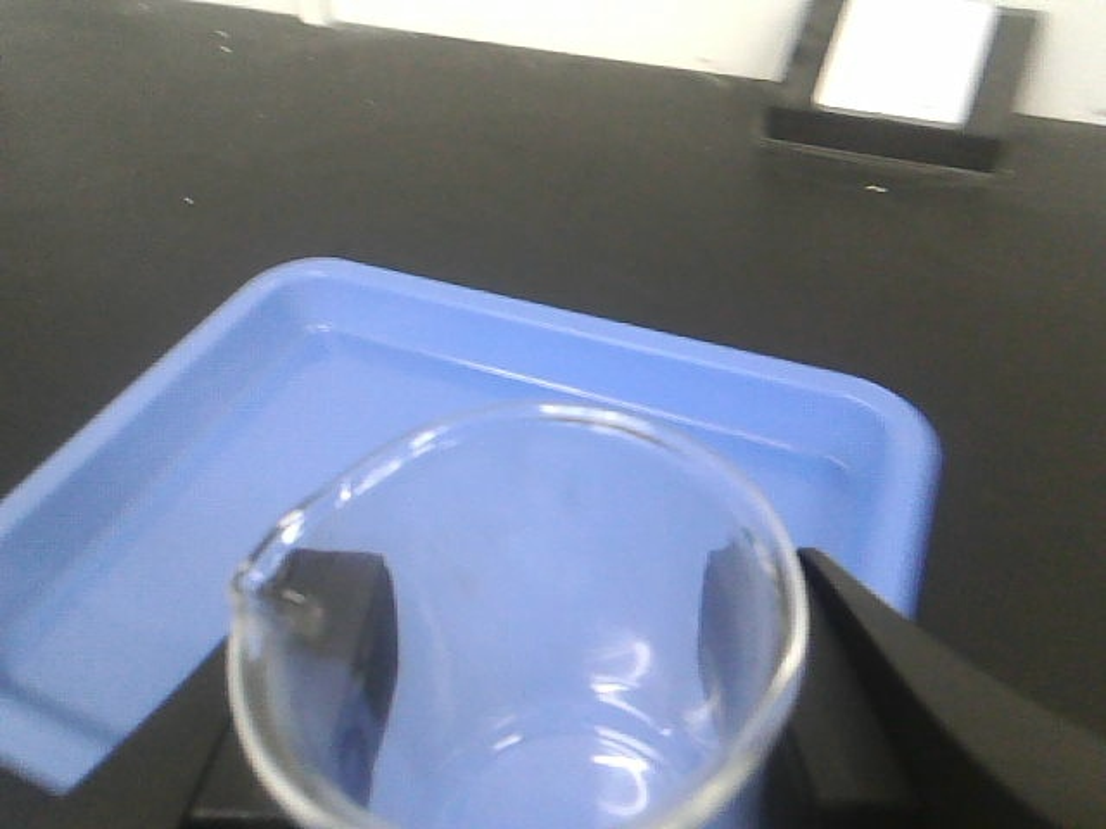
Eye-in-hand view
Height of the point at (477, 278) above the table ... 0.0 cm
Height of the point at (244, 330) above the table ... 2.3 cm
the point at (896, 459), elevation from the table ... 2.8 cm
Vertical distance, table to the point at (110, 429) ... 2.9 cm
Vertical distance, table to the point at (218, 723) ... 20.3 cm
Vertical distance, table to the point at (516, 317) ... 3.2 cm
